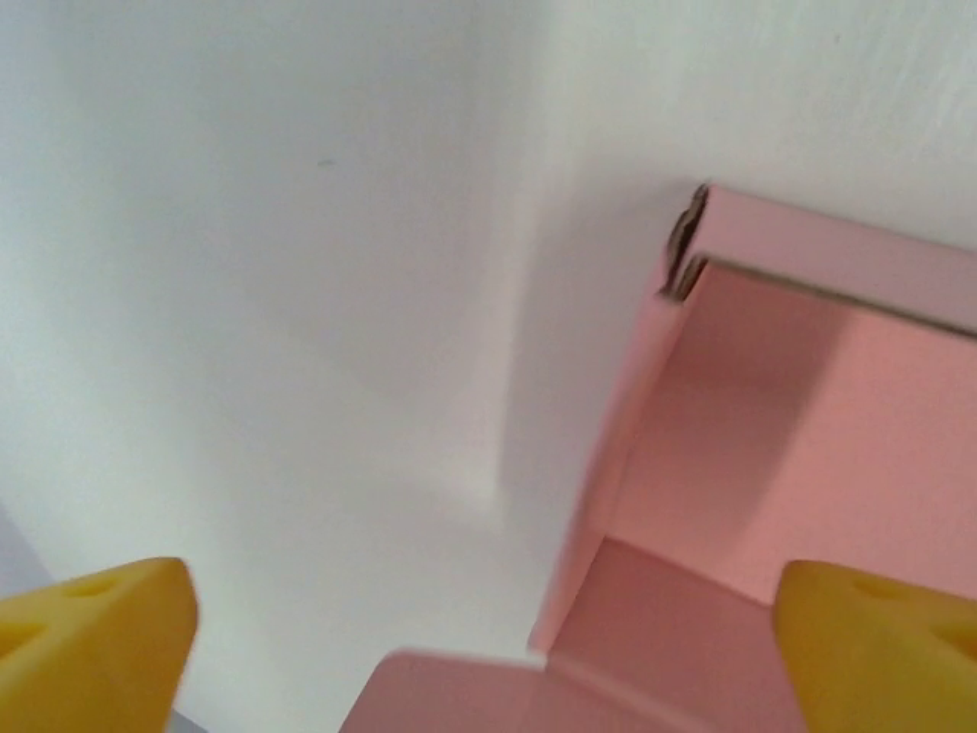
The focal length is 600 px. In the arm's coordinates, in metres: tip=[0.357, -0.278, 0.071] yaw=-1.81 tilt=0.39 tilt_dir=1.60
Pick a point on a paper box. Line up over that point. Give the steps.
Paper box: at (764, 443)
Going straight down, the gripper lands at: (591, 382)
Offset right in the image ≈ 0.040 m
Offset up in the image ≈ -0.007 m
Image right, in the arm's axes = (cos(yaw), sin(yaw)) = (cos(-1.81), sin(-1.81)) = (-0.237, -0.972)
Image up, in the arm's axes = (-sin(yaw), cos(yaw)) = (0.972, -0.237)
Move = offset right · image right + offset up · image up = 0.040 · (-0.237, -0.972) + (-0.007) · (0.972, -0.237) = (-0.016, -0.037) m
Target = tip + move = (0.357, -0.278) + (-0.016, -0.037) = (0.341, -0.315) m
Distance to move = √((-0.016)² + (-0.037)²) = 0.040 m
Already lined up (within 0.02 m)? 0.040 ≥ 0.02, so no
